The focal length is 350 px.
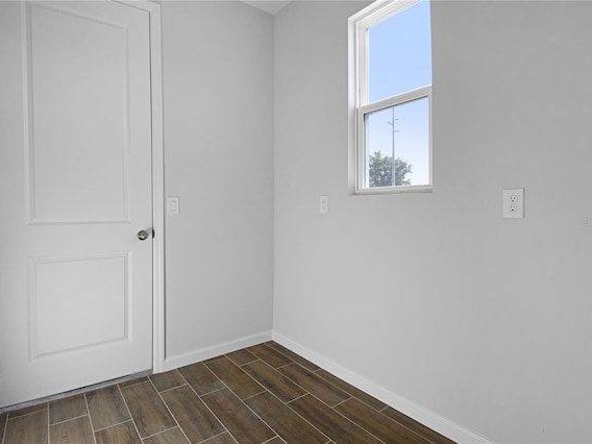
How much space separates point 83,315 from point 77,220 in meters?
0.57

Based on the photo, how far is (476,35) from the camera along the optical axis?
1597 mm

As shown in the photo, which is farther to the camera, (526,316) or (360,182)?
(360,182)

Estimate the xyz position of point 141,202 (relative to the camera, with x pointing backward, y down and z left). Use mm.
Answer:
(-2253, -126, 1013)

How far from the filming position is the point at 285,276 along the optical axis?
2.83 meters

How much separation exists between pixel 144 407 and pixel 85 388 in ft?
1.51

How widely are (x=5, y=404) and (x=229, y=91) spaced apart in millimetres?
2402

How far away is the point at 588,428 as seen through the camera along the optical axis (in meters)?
1.32

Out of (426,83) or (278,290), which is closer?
(426,83)

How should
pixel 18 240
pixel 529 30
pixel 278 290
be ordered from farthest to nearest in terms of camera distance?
pixel 278 290 → pixel 18 240 → pixel 529 30

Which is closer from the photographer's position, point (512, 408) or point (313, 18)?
point (512, 408)

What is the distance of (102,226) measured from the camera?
212 cm

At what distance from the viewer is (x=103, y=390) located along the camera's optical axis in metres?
2.10

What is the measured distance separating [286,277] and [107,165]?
152 cm

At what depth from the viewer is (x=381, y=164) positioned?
2.16 metres

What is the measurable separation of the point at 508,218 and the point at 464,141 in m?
0.41

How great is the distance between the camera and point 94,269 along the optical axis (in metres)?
2.10

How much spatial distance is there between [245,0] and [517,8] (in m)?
1.97

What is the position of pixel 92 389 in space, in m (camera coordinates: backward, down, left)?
(-2.10, 1.02, 1.25)

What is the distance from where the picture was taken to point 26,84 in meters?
1.87

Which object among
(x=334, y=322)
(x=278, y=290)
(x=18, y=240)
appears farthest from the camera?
(x=278, y=290)

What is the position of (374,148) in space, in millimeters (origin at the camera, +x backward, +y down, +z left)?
(-2208, -463, -495)

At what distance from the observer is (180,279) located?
243cm
